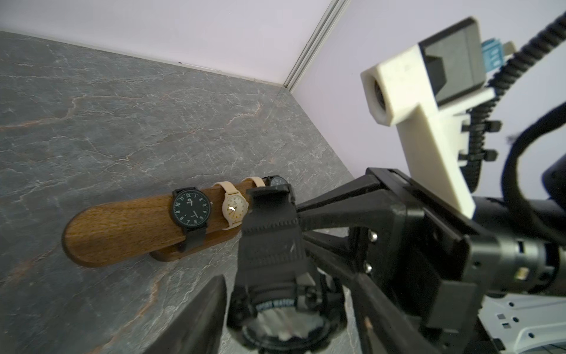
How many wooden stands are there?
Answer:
There is one wooden stand.
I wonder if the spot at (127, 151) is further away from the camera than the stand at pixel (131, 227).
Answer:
yes
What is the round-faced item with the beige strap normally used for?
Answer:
It is worn on the wrist to tell the time.
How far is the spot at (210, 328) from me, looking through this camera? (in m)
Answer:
0.079m
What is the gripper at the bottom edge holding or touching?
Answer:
It is holding a watch with a black strap.
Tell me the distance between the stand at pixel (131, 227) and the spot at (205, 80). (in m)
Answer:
0.437m
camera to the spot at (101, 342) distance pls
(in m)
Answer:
0.186m
